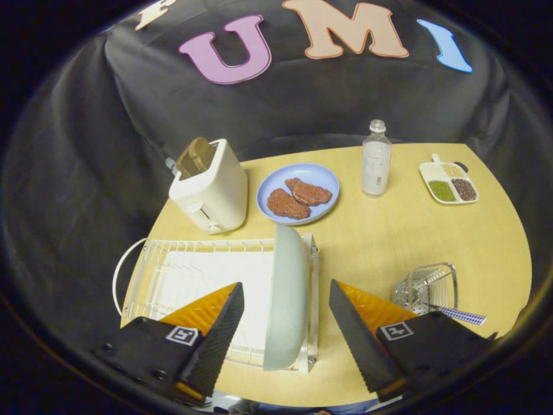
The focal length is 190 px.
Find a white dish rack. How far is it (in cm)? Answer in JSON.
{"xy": [185, 268], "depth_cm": 40.6}
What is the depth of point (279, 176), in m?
0.534
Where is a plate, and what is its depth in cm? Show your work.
Location: (311, 173)
Edge pixels: (257, 202), (339, 186)
Size in pixels = sqrt((339 - 257)^2 + (202 - 186)^2) = 84 px
Real size: about 20.6 cm
Depth = focal length * real size / size in pixels = 190 * 20.6 / 84 = 46.6 cm
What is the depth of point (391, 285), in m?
0.284
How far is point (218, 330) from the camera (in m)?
0.081
